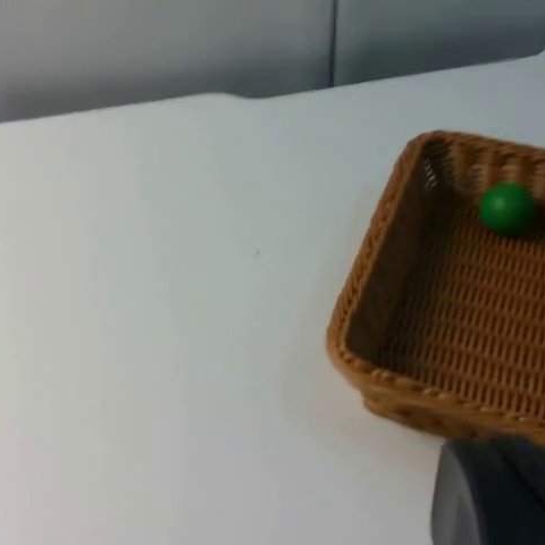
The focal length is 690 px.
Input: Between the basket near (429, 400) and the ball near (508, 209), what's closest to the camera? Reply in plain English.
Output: Comparing how far the basket near (429, 400) and the ball near (508, 209) are from the camera, the nearer is the basket.
